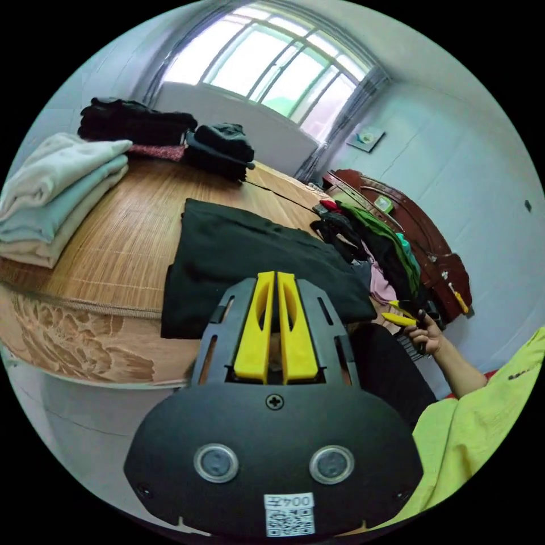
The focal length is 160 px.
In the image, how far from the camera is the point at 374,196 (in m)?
1.625

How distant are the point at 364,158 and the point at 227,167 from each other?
90.22 inches

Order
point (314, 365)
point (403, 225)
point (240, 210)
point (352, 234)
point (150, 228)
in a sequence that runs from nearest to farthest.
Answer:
1. point (314, 365)
2. point (150, 228)
3. point (240, 210)
4. point (352, 234)
5. point (403, 225)

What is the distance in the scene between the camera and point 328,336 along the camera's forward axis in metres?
0.075

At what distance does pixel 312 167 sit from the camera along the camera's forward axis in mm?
2328

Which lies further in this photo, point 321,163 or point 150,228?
point 321,163

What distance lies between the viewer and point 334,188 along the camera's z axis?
2.001 meters

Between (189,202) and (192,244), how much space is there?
19.3 cm

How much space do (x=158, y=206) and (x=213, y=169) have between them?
456 mm

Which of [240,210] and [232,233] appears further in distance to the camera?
[240,210]

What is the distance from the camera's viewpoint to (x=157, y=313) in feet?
0.628

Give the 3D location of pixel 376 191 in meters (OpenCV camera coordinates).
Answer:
(1.296, -1.091, 1.611)

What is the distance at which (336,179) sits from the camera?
201.2cm

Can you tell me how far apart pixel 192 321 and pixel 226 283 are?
8.9 cm

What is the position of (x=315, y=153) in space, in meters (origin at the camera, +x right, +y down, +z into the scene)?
(0.696, -2.094, 2.188)

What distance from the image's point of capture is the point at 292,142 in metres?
2.003

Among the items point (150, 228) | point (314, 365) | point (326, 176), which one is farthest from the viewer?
point (326, 176)

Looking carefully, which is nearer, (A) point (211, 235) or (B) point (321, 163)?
(A) point (211, 235)

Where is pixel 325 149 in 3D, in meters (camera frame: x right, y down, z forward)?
(0.861, -2.164, 2.129)

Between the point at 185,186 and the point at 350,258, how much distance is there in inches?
30.92

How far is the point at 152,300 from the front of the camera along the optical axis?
0.198 metres

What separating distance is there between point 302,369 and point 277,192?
1.035 metres

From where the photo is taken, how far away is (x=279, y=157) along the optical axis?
7.092ft
